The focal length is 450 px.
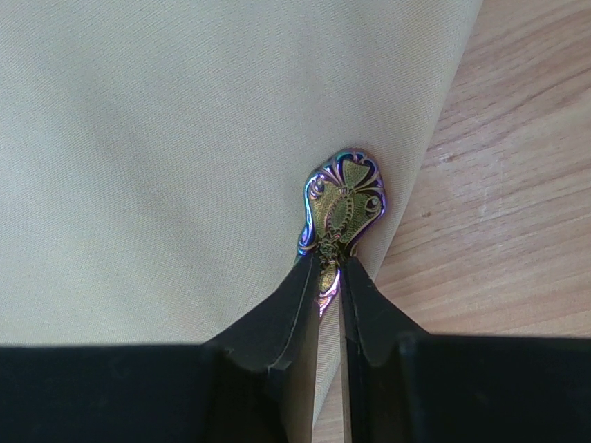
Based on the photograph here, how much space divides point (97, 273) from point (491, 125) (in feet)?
0.493

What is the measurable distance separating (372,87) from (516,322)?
98 millimetres

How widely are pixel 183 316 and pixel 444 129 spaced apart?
0.390ft

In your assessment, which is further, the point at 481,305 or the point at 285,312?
the point at 481,305

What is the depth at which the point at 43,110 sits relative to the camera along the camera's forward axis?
151 millimetres

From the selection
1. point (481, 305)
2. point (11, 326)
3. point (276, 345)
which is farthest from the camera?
point (11, 326)

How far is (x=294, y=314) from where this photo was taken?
3.74 inches

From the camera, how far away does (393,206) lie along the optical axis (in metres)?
0.145

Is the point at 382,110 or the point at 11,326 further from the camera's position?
the point at 11,326

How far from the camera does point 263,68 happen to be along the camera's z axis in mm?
134

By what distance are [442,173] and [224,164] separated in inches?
2.79

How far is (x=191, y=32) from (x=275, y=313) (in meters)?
0.088

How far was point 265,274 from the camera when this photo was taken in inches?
6.44

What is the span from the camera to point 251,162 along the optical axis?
14.7 cm

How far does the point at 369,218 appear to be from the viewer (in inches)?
5.67

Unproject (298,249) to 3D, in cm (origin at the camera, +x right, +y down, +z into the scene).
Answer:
(0.2, 0.9, 15.4)

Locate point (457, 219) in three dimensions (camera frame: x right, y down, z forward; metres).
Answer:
(0.054, -0.001, 0.143)

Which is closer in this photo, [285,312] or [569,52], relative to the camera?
[285,312]

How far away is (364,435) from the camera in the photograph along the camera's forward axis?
60mm

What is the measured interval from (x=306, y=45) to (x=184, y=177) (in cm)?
5.9

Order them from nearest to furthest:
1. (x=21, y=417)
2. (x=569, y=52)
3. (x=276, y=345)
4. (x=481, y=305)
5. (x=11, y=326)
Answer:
(x=21, y=417) → (x=276, y=345) → (x=569, y=52) → (x=481, y=305) → (x=11, y=326)

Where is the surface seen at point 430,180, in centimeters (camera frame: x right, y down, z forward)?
(4.3, -1.3, 14.0)

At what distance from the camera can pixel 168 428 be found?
3.2 centimetres
